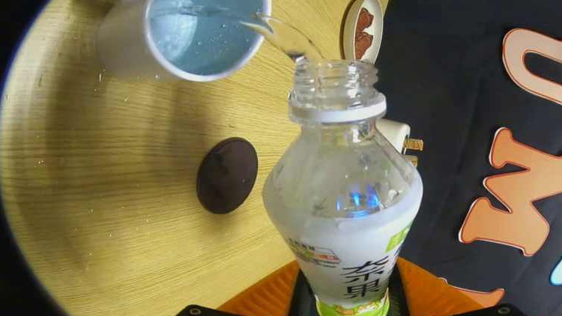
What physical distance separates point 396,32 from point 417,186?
2.415 feet

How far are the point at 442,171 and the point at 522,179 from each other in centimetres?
23.7

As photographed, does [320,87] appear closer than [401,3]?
Yes

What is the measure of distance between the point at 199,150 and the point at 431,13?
77.8 centimetres

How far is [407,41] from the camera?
572mm

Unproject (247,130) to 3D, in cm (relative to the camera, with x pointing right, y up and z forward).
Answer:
(-4.8, 4.3, 34.4)

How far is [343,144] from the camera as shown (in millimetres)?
77

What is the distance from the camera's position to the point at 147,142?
216 mm

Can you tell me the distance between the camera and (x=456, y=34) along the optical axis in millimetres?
490

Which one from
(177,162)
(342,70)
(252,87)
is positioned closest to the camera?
(342,70)

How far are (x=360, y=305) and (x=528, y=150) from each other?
0.653 metres

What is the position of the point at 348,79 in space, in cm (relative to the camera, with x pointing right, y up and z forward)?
(1.9, 2.8, 6.9)

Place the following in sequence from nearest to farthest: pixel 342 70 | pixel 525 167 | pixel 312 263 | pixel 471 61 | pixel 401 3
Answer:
pixel 342 70, pixel 312 263, pixel 525 167, pixel 471 61, pixel 401 3

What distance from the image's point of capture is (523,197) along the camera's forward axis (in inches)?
15.45

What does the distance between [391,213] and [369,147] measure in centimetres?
2.6

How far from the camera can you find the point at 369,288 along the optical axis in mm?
97

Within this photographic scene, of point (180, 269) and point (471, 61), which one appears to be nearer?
point (180, 269)

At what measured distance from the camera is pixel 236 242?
393 mm

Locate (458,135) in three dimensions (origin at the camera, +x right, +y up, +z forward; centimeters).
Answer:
(44.0, 6.9, 49.7)

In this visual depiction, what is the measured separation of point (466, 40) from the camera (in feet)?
1.560

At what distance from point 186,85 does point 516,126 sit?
71.3 centimetres

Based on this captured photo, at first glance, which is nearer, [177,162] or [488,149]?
[177,162]

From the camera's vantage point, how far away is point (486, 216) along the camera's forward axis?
1.475 ft
